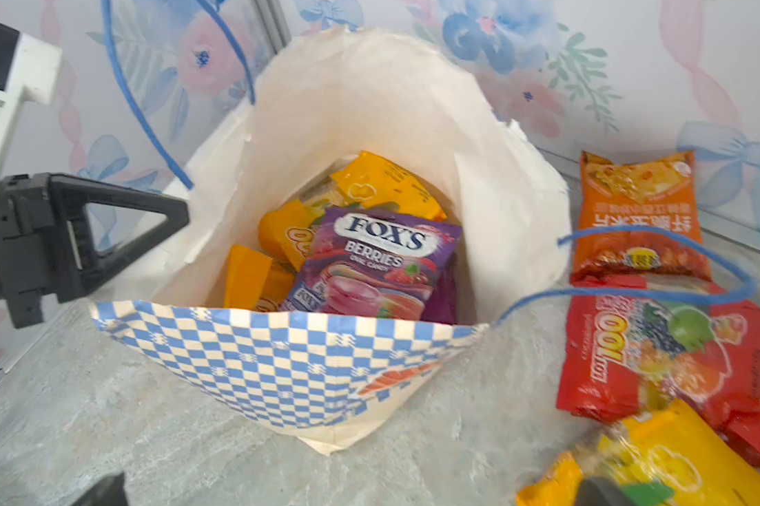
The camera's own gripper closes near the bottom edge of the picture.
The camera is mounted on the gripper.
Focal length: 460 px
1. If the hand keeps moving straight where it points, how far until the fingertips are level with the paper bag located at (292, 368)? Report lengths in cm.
18.7 centimetres from the fingertips.
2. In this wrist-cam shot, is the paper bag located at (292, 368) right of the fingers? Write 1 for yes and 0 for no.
0
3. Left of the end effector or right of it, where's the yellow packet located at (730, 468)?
Easy: right.
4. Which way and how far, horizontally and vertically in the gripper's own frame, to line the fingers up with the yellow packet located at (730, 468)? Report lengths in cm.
The in-plane displacement from the gripper axis to the yellow packet located at (730, 468) amounts to 27.9 centimetres to the right and 21.3 centimetres down.
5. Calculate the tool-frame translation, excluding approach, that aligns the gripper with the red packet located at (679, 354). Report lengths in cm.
To center the red packet located at (679, 354) on the tool axis, the gripper moves 28.0 centimetres to the right and 18.0 centimetres down.
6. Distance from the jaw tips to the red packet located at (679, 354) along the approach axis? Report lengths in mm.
Close to 263 millimetres.
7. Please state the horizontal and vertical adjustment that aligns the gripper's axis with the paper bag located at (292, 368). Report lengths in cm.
To line the gripper up with the paper bag located at (292, 368) in its own frame, it should move 4.9 centimetres to the left and 13.1 centimetres down.
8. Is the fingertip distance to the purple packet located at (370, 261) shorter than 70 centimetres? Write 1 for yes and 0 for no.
1
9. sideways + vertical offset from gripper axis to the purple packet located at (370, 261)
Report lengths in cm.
The gripper should go 0.7 centimetres to the right and 12.0 centimetres down.
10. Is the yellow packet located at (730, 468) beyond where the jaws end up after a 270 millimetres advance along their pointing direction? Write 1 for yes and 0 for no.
0
